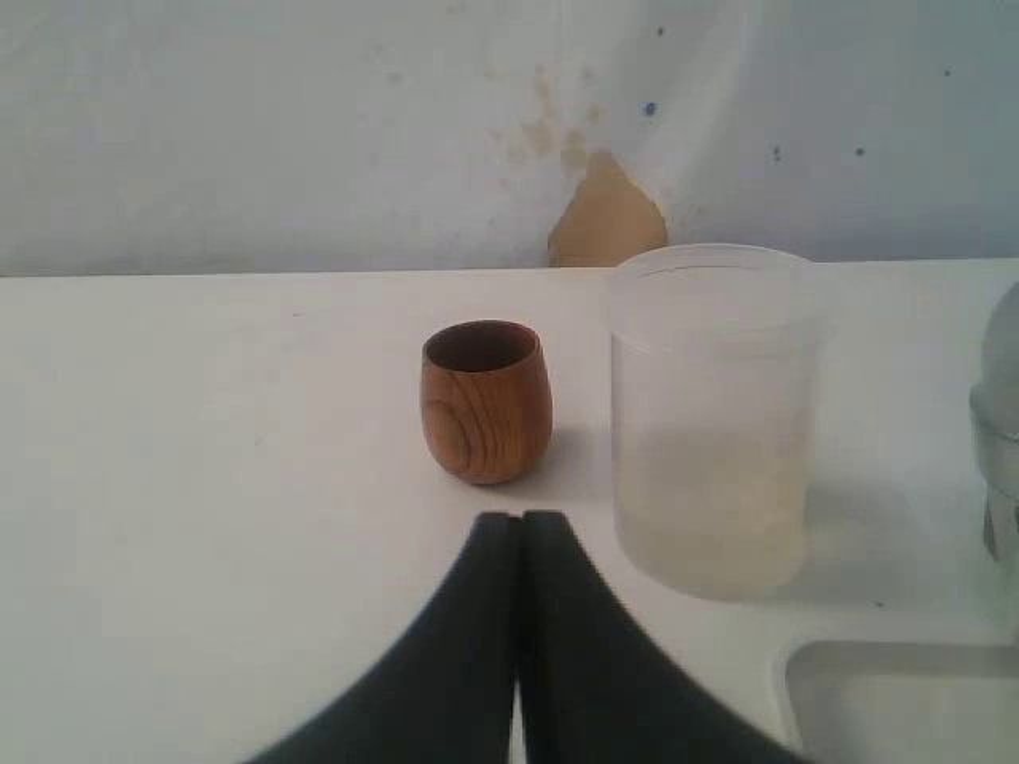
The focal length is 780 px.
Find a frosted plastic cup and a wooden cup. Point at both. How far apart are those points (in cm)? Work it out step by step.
Frosted plastic cup: pixel (715, 417), depth ≈ 32.2 cm
Wooden cup: pixel (486, 403), depth ≈ 40.4 cm
Offset in the image plane ≈ 9.6 cm
Depth offset = 40.4 − 32.2 = 8.2 cm
Straight-line distance = √(offset in the image plane² + depth offset²) = √(9.6² + 8.2²) = 12.6 cm
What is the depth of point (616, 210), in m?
0.698
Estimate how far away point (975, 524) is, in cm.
39.0
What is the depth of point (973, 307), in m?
0.587
